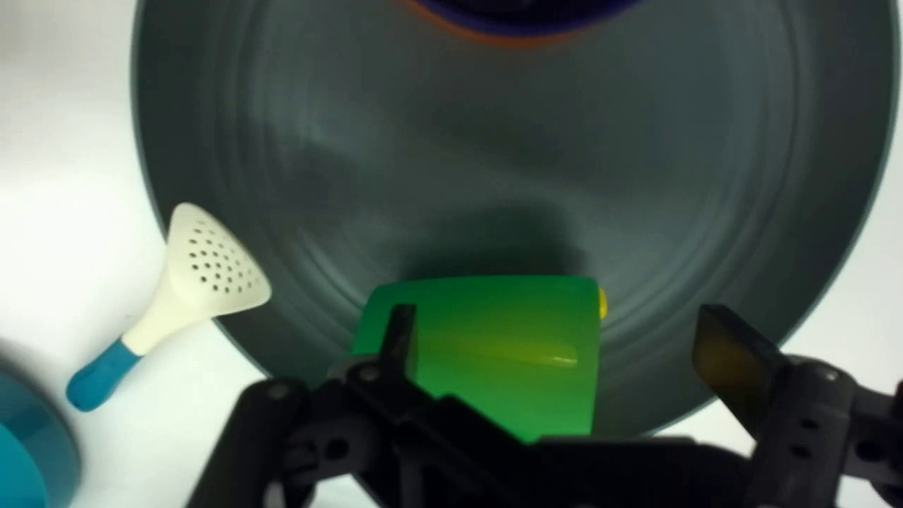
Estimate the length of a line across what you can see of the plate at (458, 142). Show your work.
Physical span ≈ 24.7 cm
Edges: (158, 218), (865, 218)
Apparent span = 865 - 158 = 707 px
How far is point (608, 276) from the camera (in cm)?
22.4
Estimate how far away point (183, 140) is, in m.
0.187
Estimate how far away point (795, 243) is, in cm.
20.0
